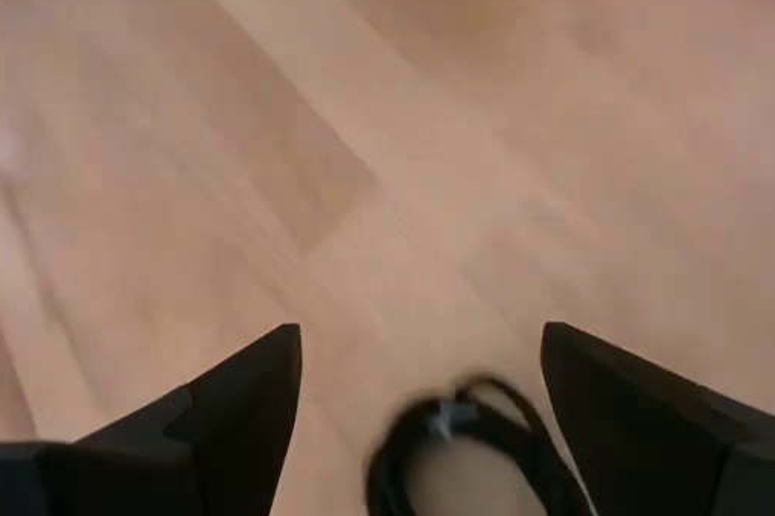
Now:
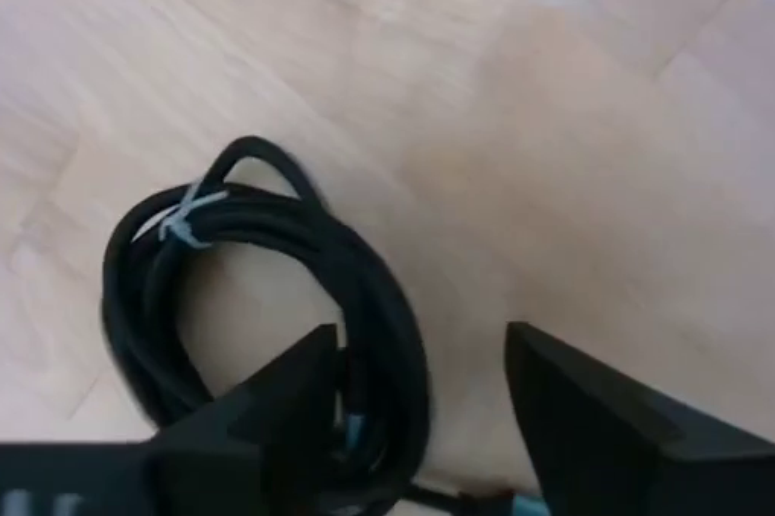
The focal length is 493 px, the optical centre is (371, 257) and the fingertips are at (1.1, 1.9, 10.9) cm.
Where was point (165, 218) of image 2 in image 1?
[436, 422]
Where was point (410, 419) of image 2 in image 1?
out of view
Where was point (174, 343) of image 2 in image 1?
[408, 501]
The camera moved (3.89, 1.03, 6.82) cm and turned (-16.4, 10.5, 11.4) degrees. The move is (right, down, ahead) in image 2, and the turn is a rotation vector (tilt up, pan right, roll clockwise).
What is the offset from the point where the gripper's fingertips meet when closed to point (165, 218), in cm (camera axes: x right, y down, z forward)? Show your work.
Same point in image 1: (436, 422)
Lens distortion: small
Without the rotation = (436, 422) rotated by (16.4, -10.5, -11.4) degrees = (360, 268)
Shift in x = 360 - 165 = 195 px
Pixels from centre = 360 - 371 = -11 px
Depth = (focal length × move right - pixels from centre × move ahead) / shift = (493 × 3.89 - (-11) × 6.82) / 195 = (1917.77 - (-75.02)) / 195 = 1992.79 / 195 = 10.2 cm
Right of the camera = (x - centre x) × depth / focal length = (165 - 371) × 10.2 / 493 = -4.3 cm
Down from the camera = (y - centre y) × depth / focal length = (218 - 257) × 10.2 / 493 = -0.8 cm
From the fingertips = (right, down, depth) - fingertips = (-4.3, -0.8, 10.2) - (1.1, 1.9, 10.9) = (-5.4, -2.7, -0.7) cm
Would closing now pinch that exact spot? no
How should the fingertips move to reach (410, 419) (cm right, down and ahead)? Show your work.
Same point in image 1: out of view, so can't triangulate
Depth by eye ≈ 10.1 cm
Right of the camera = (x - centre x) × depth / focal length = (410 - 371) × 10.1 / 493 = 0.8 cm
Down from the camera = (y - centre y) × depth / focal length = (419 - 257) × 10.1 / 493 = 3.3 cm
From the fingertips = (right, down, depth) - fingertips = (0.8, 3.3, 10.1) - (1.1, 1.9, 10.9) = (-0.3, 1.4, -0.8) cm
Would closing now pinch that exact spot? maybe
